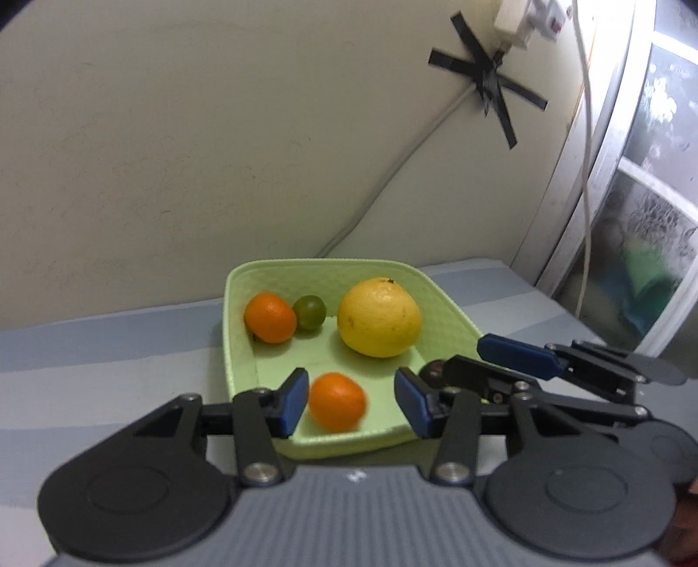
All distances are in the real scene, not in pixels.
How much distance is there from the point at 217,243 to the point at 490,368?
0.24 metres

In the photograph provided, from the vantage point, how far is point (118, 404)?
6.87 inches

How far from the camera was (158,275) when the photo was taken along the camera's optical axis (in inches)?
10.11

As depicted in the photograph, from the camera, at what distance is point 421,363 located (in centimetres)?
27.3

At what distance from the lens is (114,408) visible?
171mm

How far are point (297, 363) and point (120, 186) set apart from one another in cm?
20.4

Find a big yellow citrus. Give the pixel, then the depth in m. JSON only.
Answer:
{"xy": [378, 317], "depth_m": 0.237}

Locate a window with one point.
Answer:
[645, 218]

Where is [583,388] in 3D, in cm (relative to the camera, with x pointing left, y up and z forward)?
(-13.9, -5.4, 15.8)

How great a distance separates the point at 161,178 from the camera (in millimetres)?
210

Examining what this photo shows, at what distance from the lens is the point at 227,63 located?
7.09 inches

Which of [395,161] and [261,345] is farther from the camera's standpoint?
[395,161]

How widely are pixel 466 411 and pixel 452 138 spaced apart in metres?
0.33

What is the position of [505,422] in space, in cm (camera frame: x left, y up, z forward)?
(-4.8, -3.9, 9.1)

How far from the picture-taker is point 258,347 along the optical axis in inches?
9.96

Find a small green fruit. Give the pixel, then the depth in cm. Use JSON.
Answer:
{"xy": [309, 311], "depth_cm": 26.7}

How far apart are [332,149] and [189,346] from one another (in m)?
0.21

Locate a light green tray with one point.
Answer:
(237, 349)

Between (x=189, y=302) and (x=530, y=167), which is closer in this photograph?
(x=189, y=302)

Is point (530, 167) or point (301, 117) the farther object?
point (530, 167)

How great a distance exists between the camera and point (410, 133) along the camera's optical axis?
0.30 m
